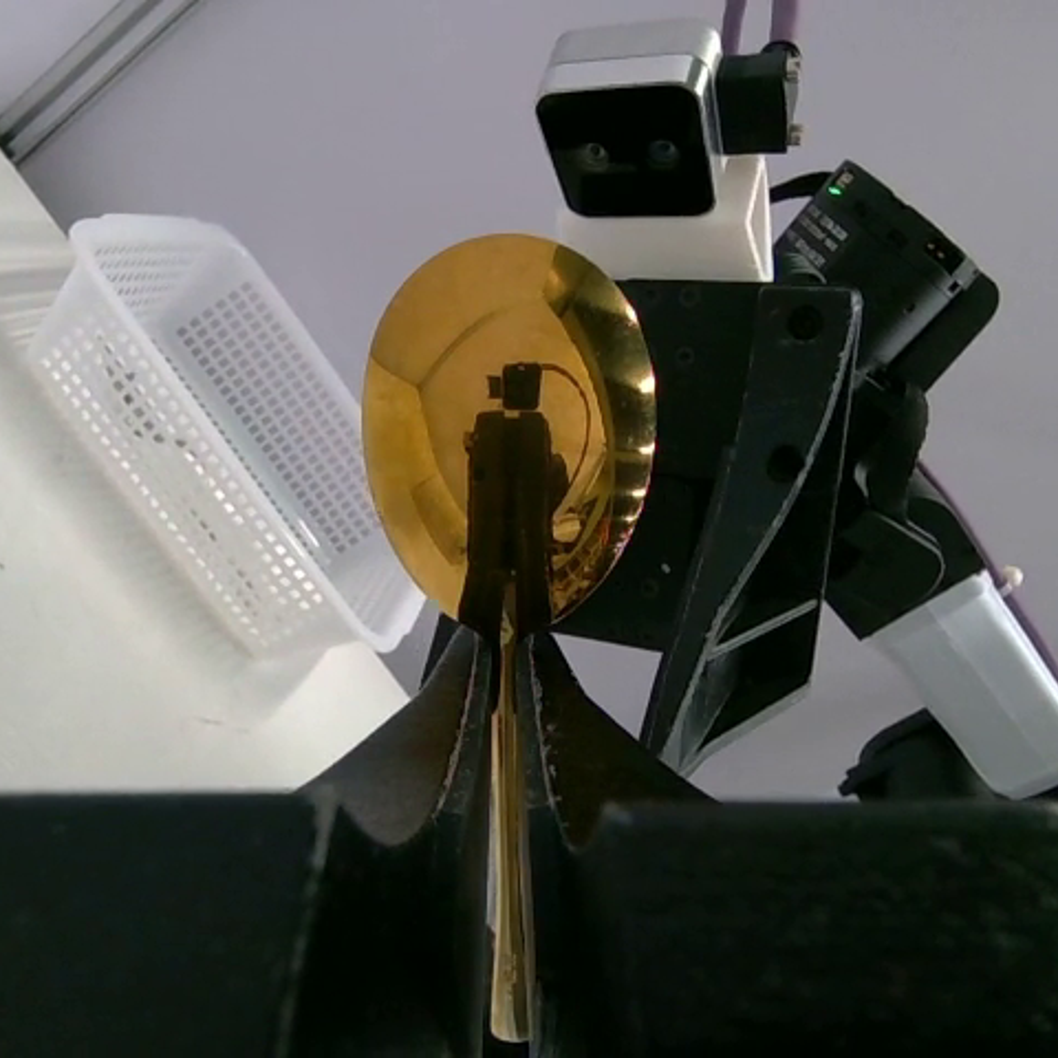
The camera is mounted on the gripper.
Of the right or left border of the picture, which does the white perforated basket seen at [135, 336] sit away from?

right

Which side of the frame should the arm head for if it wants to avoid the white perforated basket seen at [135, 336]: right or left?

right

